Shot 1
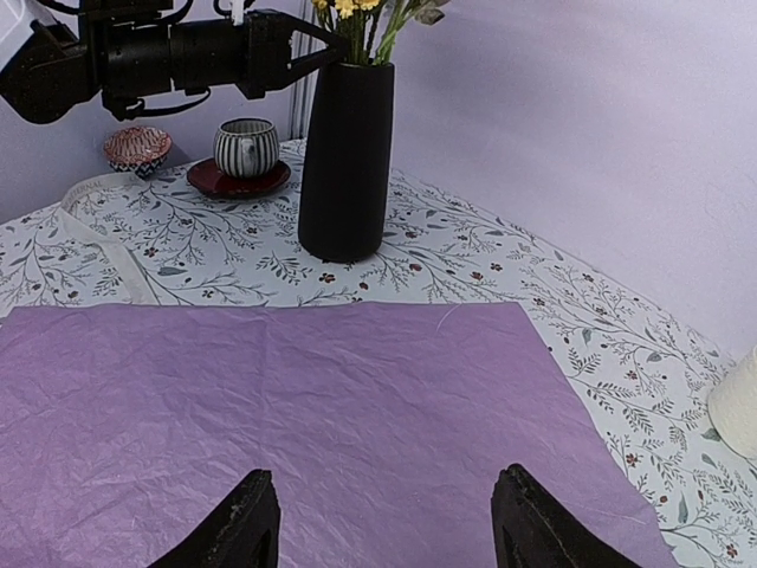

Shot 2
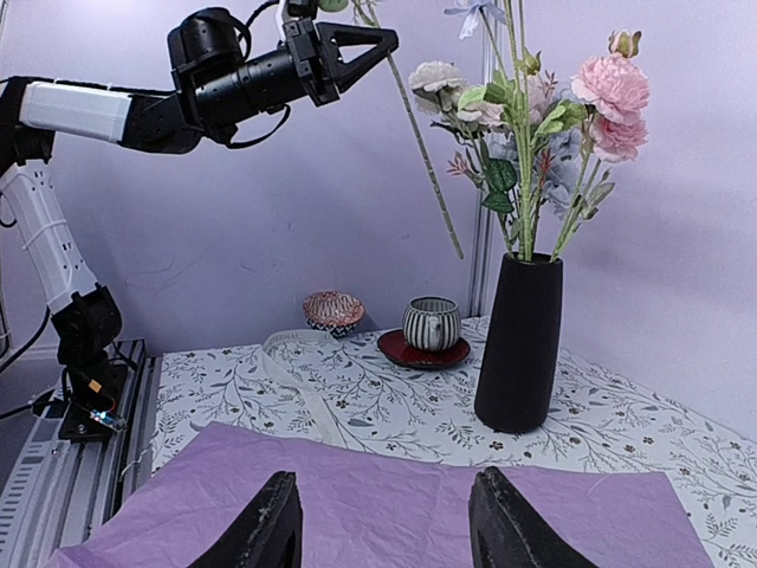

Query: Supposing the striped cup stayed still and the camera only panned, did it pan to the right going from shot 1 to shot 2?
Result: no
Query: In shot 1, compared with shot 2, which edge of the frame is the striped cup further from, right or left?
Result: right
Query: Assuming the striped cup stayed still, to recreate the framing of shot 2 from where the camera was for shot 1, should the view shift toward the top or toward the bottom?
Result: toward the top
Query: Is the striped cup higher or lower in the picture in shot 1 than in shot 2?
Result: higher
